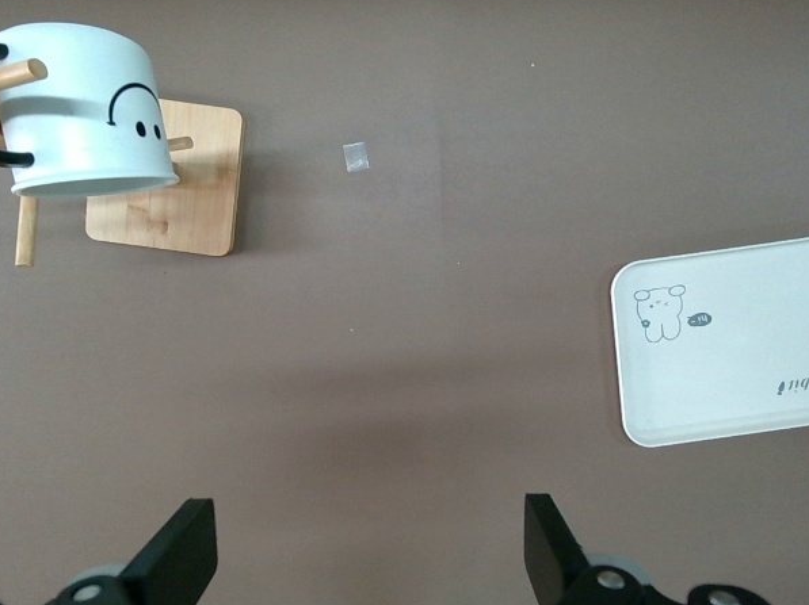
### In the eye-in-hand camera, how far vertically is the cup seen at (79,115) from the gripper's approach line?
Around 6.3 in up, I think.

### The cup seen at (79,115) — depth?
The cup seen at (79,115) sits about 11.6 in away.

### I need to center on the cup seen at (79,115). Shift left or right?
For the cup seen at (79,115), it's left.

